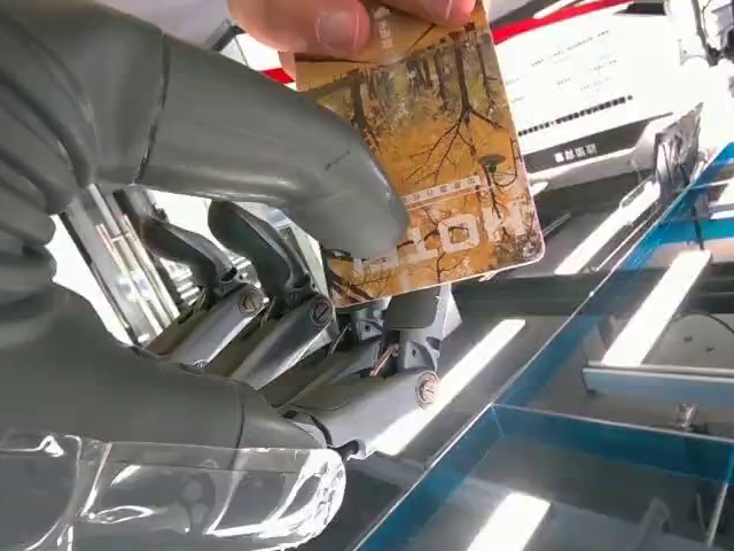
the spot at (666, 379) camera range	2.18 metres
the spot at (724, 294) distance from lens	2.86 metres
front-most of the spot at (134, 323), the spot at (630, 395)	the spot at (630, 395)
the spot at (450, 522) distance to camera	2.25 metres
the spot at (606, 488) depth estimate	2.09 metres
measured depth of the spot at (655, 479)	2.04 metres
